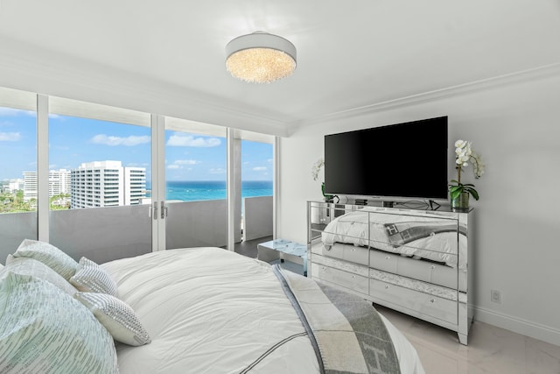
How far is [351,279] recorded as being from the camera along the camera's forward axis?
3207 mm

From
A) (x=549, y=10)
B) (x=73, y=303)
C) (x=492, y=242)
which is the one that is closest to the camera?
(x=73, y=303)

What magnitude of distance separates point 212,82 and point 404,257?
8.92 ft

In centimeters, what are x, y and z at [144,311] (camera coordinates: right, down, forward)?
(-73, 67, 144)

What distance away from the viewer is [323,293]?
166 cm

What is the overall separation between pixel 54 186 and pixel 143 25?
1.81 m

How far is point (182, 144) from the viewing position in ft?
11.3

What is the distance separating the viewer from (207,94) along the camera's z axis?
123 inches

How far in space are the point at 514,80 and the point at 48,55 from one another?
13.6 feet

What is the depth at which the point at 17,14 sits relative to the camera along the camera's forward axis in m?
1.65

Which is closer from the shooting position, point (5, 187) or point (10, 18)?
point (10, 18)

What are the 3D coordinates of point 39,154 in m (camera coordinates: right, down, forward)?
(-2.20, -0.30, 2.44)

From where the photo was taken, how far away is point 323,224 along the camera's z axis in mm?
3545

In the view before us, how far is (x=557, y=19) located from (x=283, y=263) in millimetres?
4044

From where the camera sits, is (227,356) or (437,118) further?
(437,118)

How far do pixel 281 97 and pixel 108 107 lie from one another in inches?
75.5

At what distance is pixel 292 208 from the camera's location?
15.2ft

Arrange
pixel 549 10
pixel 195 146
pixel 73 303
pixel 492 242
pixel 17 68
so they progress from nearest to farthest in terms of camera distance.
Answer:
pixel 73 303, pixel 549 10, pixel 17 68, pixel 492 242, pixel 195 146

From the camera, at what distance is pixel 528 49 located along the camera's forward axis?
6.86 feet

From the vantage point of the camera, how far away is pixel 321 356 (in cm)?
116

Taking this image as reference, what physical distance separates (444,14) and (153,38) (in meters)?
1.94

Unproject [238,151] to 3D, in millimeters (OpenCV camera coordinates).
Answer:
(-642, -541, 4113)

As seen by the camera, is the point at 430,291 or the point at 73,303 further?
the point at 430,291
